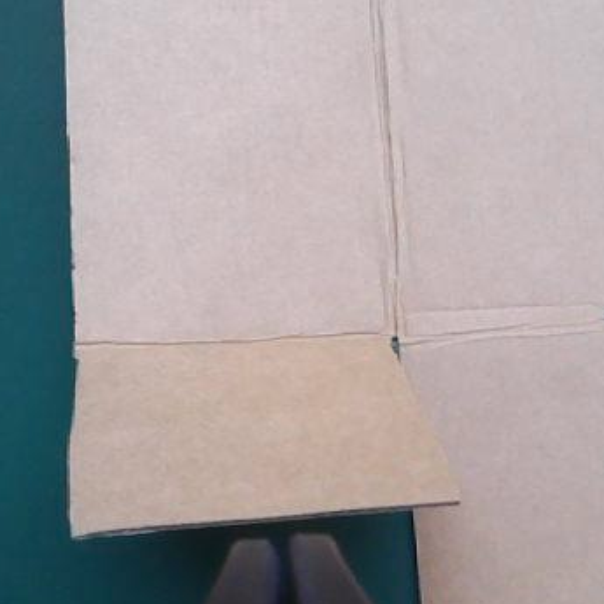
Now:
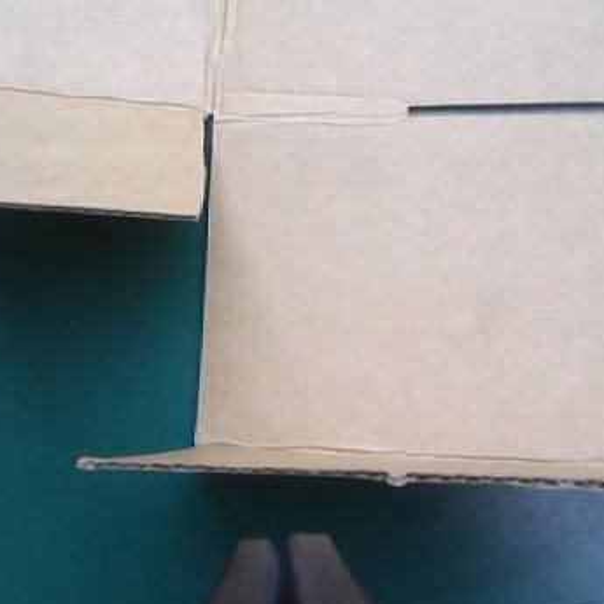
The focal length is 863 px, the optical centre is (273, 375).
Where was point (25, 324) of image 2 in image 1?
hidden
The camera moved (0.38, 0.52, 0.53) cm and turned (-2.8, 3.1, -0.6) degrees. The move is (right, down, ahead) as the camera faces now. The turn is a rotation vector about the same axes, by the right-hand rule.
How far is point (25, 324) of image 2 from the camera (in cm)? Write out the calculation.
Same point in image 1: hidden, so can't triangulate
Depth ≈ 27.7 cm
